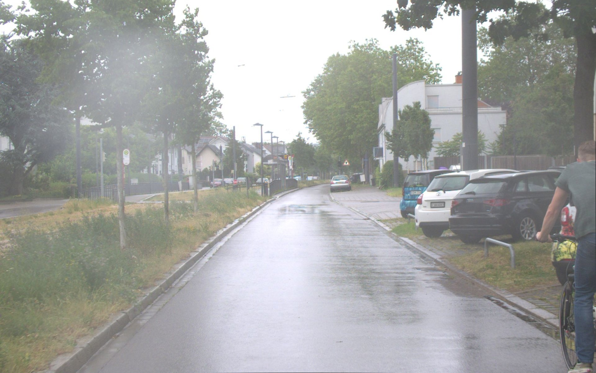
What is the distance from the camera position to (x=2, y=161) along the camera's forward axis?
79.4 meters

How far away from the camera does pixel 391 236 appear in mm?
26441

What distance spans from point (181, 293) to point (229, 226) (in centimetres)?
1361

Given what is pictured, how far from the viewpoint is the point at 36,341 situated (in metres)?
8.68

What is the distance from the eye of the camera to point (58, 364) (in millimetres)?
7700

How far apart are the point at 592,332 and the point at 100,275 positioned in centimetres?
597

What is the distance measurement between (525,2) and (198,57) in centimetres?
913

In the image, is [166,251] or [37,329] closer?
[37,329]

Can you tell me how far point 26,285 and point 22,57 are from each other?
69176mm

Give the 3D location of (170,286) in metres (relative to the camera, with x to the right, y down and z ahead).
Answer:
(-1.62, 1.33, 13.73)

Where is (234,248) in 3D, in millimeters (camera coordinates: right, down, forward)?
(-1259, 1332, 21850)

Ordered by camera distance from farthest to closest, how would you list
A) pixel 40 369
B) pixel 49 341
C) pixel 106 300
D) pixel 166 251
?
pixel 166 251, pixel 106 300, pixel 49 341, pixel 40 369

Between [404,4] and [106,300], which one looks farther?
[404,4]

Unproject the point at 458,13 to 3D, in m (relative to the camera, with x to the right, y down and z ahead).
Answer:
(3.26, -3.38, 21.38)

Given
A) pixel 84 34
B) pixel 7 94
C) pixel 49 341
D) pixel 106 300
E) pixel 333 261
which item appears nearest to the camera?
pixel 49 341

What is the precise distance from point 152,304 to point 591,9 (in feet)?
25.7

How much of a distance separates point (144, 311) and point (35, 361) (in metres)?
3.85

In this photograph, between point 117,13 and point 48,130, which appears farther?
point 48,130

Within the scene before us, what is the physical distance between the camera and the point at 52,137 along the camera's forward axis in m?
78.6

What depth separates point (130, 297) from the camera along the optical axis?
452 inches

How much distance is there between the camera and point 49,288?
10.7 metres

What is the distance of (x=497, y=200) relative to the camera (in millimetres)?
21133

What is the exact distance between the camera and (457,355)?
8.87 m
